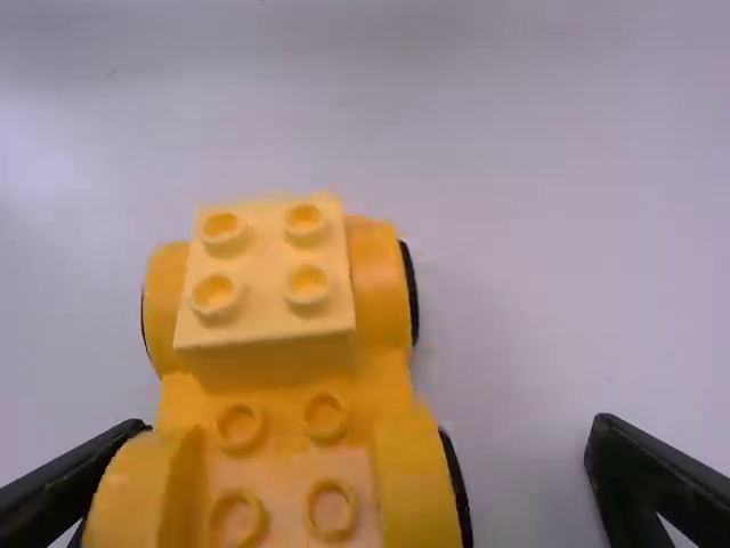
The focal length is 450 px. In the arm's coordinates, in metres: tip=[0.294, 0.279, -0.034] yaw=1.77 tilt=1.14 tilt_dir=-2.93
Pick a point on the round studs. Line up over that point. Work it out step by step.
Round studs: pixel (326, 417)
Going straight down, the gripper lands at: (369, 443)
Offset right in the image ≈ -0.008 m
Offset up in the image ≈ 0.002 m
Image right, in the arm's axes = (cos(yaw), sin(yaw)) = (cos(1.77), sin(1.77)) = (-0.198, 0.980)
Image up, in the arm's axes = (-sin(yaw), cos(yaw)) = (-0.980, -0.198)
Move = offset right × image right + offset up × image up = -0.008 × (-0.198, 0.980) + 0.002 × (-0.980, -0.198) = (0.000, -0.008) m
Goal = tip + move = (0.294, 0.279) + (0.000, -0.008) = (0.294, 0.271) m
Length of the move = √(0.000² + (-0.008)²) = 0.008 m
Lined up already (within 0.02 m)? 0.008 < 0.02, so yes
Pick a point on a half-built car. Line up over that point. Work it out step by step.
Half-built car: pixel (285, 377)
Going straight down, the gripper lands at: (369, 443)
Offset right in the image ≈ -0.017 m
Offset up in the image ≈ 0.008 m
Image right, in the arm's axes = (cos(yaw), sin(yaw)) = (cos(1.77), sin(1.77)) = (-0.198, 0.980)
Image up, in the arm's axes = (-sin(yaw), cos(yaw)) = (-0.980, -0.198)
Move = offset right × image right + offset up × image up = -0.017 × (-0.198, 0.980) + 0.008 × (-0.980, -0.198) = (-0.004, -0.018) m
Goal = tip + move = (0.294, 0.279) + (-0.004, -0.018) = (0.290, 0.261) m
Length of the move = √((-0.004)² + (-0.018)²) = 0.018 m
Lined up already (within 0.02 m)? 0.018 < 0.02, so yes
